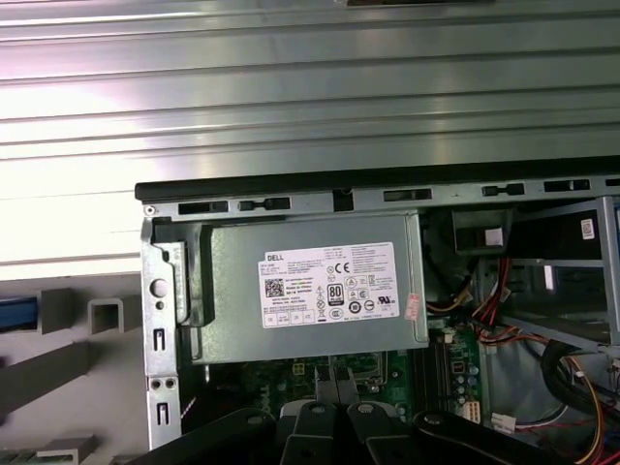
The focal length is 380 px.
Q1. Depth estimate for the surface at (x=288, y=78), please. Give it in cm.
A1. roughly 37.9 cm

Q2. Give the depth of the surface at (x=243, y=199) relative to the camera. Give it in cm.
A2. roughly 20.7 cm

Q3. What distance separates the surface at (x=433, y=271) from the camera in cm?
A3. roughly 36.3 cm

